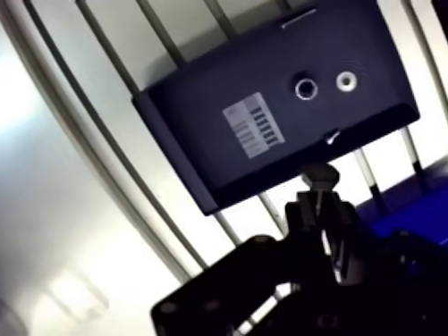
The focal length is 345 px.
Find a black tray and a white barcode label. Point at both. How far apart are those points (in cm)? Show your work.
Black tray: pixel (193, 107), depth ≈ 28.9 cm
White barcode label: pixel (253, 125), depth ≈ 29.5 cm
Offset in the image plane ≈ 5.4 cm
Depth offset = 29.5 - 28.9 = 0.6 cm
Distance = √(offset in the image plane² + depth offset²) = √(5.4² + 0.6²) = 5.4 cm
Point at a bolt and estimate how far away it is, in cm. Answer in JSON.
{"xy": [319, 172], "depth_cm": 17.0}
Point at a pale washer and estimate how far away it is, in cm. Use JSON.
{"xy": [346, 81], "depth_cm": 27.8}
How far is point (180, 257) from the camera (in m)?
0.364
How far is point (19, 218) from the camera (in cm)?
33.6
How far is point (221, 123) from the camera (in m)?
0.295
